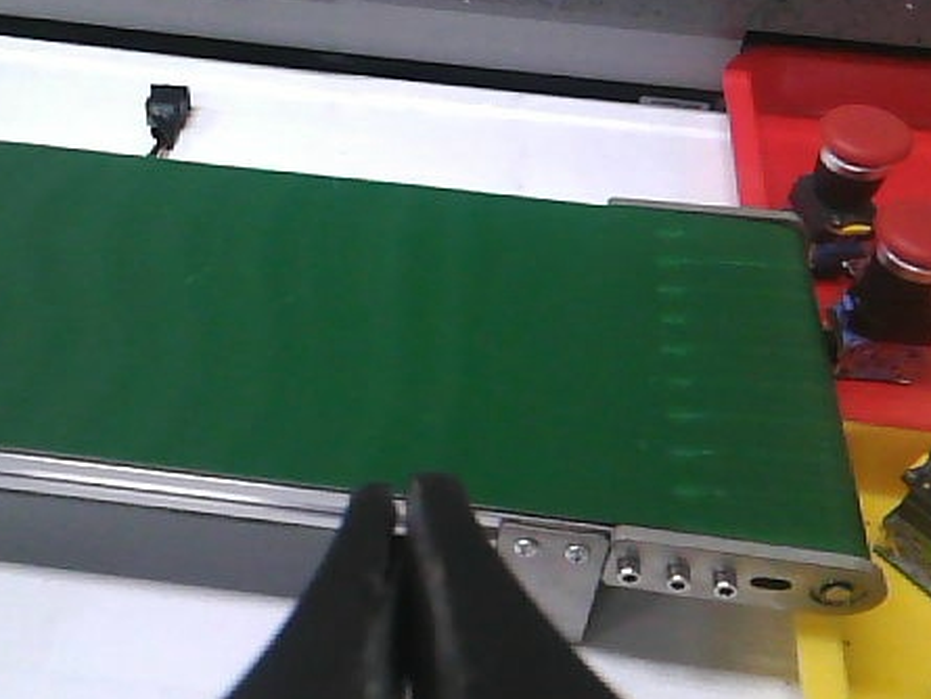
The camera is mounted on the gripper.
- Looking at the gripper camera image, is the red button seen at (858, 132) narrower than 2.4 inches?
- yes
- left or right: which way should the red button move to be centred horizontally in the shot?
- left
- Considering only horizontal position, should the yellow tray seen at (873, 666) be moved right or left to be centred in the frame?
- left
